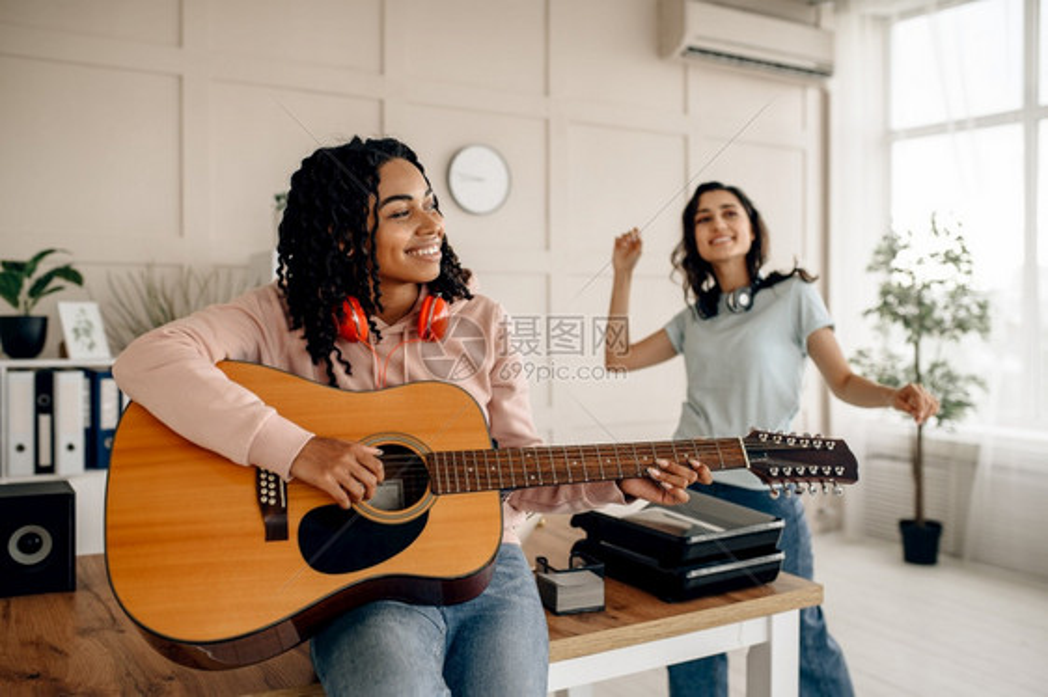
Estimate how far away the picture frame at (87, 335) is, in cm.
271.7
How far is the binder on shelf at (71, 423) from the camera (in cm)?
257.4
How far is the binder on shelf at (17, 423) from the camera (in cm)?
251.8
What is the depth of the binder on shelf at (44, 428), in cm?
255.7
